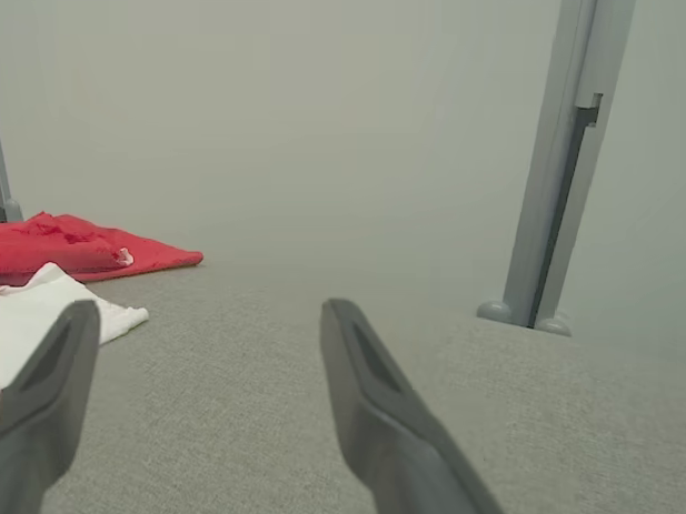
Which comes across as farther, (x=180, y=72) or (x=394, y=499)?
(x=180, y=72)

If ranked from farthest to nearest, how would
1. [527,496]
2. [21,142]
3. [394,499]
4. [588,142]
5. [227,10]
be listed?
[21,142]
[227,10]
[588,142]
[527,496]
[394,499]

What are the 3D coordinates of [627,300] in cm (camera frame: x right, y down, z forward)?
(30.8, 4.9, 70.0)

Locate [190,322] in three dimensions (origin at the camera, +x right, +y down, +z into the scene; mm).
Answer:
(-111, 49, 393)

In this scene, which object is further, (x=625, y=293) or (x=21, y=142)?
(x=21, y=142)

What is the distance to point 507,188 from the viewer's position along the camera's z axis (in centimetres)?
71.9

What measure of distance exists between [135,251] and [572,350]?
0.374 metres

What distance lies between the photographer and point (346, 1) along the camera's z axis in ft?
2.289

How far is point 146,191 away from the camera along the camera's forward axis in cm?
90.7

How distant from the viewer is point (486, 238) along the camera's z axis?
2.451 feet

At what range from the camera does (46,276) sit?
405 millimetres

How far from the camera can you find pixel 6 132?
976 millimetres

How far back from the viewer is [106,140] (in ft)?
2.945

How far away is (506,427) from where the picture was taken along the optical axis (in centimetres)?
32.2

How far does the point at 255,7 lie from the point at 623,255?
1.756 ft

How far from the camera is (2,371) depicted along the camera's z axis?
30.1 centimetres

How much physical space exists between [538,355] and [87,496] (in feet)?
0.997

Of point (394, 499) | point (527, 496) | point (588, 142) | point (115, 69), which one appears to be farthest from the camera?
point (115, 69)

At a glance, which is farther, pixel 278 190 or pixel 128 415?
pixel 278 190

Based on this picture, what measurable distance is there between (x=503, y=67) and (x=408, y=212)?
20.1 cm

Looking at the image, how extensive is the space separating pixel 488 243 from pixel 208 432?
536 millimetres

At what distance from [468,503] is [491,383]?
1.004ft

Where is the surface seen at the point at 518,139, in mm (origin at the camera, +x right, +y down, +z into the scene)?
(194, -135, 696)
